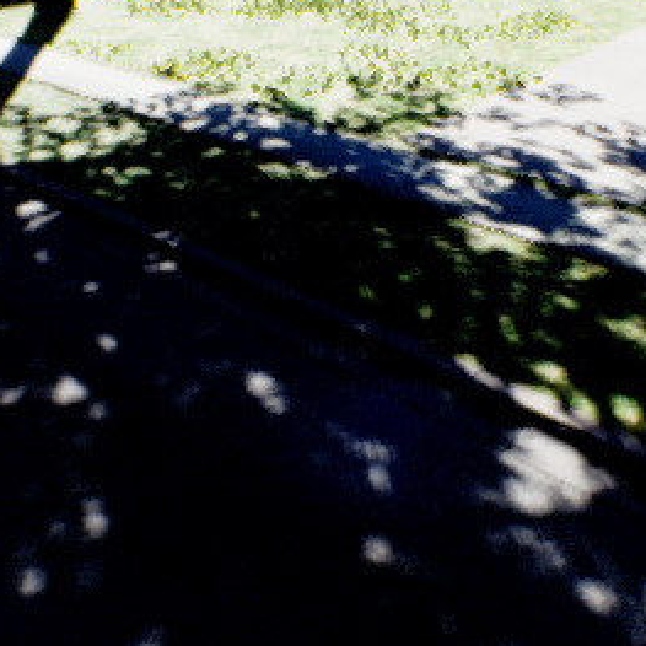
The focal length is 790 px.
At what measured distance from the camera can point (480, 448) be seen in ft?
16.2

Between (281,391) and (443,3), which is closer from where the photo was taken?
(281,391)

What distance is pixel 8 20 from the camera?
1522 cm

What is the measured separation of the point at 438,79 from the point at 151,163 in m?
5.15

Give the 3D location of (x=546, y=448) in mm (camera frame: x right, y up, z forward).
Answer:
(1388, -752, 4932)

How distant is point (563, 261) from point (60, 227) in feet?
15.3

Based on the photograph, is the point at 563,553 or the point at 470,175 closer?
the point at 563,553

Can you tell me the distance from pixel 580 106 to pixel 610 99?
0.61 metres

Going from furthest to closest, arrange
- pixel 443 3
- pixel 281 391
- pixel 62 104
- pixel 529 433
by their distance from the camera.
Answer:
pixel 443 3 > pixel 62 104 > pixel 281 391 > pixel 529 433

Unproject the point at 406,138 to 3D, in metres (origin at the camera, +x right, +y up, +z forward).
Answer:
(1.04, 2.29, 9.46)

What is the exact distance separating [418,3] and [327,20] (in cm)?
268

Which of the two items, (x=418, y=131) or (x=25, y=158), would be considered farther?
(x=418, y=131)

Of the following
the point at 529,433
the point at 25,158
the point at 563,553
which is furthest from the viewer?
the point at 25,158

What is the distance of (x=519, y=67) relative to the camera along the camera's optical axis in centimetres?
1219

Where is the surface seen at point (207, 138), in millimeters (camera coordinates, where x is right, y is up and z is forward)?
(-1365, 2222, 9221)

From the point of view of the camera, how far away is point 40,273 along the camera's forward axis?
6780 mm

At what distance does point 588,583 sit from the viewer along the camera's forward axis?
13.5 feet

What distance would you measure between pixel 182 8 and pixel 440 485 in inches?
560

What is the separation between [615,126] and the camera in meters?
9.80

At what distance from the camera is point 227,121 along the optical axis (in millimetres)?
9761

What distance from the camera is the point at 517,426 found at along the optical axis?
5104 millimetres

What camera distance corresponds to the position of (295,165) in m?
8.51

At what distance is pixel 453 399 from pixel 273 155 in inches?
174
